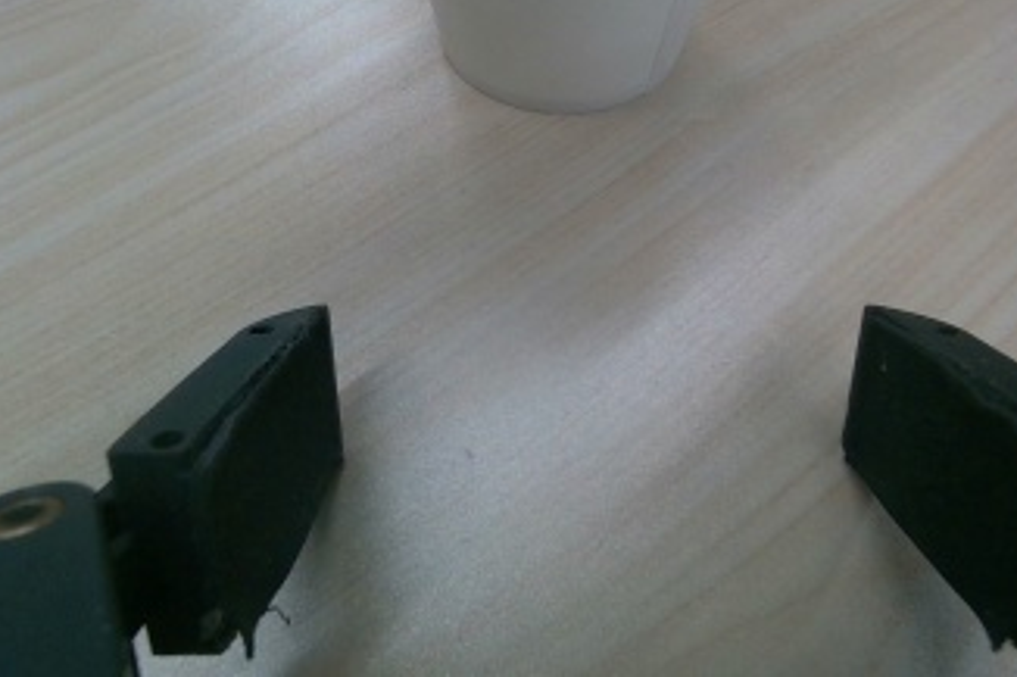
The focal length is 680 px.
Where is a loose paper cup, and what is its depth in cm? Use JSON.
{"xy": [563, 7], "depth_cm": 11.7}
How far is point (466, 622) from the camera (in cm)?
9.8
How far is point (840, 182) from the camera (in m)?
0.135
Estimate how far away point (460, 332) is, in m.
0.120
